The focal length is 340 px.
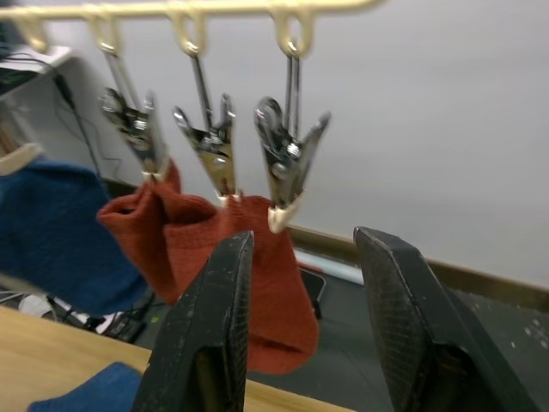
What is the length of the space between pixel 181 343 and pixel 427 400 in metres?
0.05

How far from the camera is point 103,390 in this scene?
30.7 cm

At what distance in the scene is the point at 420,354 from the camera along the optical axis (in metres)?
0.06

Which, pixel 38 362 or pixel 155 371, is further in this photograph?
pixel 38 362

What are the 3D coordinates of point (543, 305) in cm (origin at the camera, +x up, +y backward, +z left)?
(-28.3, -94.1, -76.3)

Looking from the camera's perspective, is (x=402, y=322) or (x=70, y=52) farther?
(x=70, y=52)

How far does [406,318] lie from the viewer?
6.8 cm

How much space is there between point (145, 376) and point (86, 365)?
1.109 feet

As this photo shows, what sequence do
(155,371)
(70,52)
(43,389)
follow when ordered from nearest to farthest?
1. (155,371)
2. (43,389)
3. (70,52)

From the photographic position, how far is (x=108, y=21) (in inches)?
6.76

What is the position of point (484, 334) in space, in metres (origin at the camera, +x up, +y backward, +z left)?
(-0.024, -0.061, -0.039)

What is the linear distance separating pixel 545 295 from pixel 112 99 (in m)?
1.15

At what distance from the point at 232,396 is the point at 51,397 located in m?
0.34

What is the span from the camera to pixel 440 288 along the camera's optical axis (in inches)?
2.71

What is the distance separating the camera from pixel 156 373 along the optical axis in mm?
57

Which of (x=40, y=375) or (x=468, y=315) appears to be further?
(x=40, y=375)

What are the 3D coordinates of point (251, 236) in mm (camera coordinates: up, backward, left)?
(-9, -98, 7)

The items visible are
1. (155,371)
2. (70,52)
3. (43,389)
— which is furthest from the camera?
(70,52)

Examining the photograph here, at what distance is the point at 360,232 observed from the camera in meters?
0.10

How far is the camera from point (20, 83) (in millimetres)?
791

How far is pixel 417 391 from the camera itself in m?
0.07
